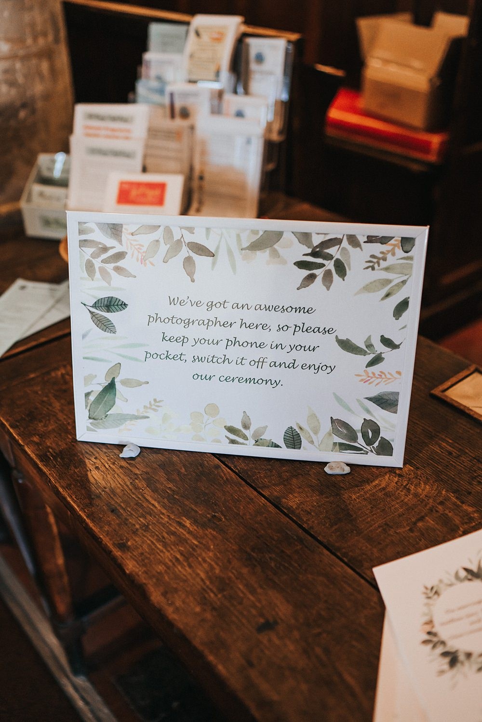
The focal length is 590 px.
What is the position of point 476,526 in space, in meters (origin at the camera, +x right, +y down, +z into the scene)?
(0.29, 0.20, 0.73)

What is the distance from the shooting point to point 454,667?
1.92 ft

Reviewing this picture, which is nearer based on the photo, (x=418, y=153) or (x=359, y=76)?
(x=418, y=153)

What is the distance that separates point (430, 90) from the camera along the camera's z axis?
219cm

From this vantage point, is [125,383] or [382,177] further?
[382,177]

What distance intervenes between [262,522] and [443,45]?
6.78 ft

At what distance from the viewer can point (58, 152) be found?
169 cm

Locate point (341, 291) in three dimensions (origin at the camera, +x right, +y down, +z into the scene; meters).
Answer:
(0.13, -0.09, 0.74)

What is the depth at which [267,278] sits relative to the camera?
0.74 metres

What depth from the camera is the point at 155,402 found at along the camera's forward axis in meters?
0.80

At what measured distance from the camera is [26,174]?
1611 millimetres

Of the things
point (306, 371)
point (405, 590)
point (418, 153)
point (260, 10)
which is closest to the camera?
point (405, 590)

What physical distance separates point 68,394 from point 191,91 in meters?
0.81

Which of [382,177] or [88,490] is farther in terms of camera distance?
[382,177]

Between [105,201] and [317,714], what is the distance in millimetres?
980

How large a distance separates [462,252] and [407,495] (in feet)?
7.07

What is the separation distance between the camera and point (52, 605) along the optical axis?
1260 millimetres

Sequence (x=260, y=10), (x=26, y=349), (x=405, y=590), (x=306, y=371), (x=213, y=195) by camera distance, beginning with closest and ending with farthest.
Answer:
(x=405, y=590)
(x=306, y=371)
(x=26, y=349)
(x=213, y=195)
(x=260, y=10)

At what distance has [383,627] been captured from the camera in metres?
0.62

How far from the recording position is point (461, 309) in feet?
9.14

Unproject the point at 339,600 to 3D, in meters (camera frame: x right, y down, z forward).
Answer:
(0.11, 0.26, 0.65)

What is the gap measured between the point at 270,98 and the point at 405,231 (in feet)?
2.86

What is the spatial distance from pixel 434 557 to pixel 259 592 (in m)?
0.21
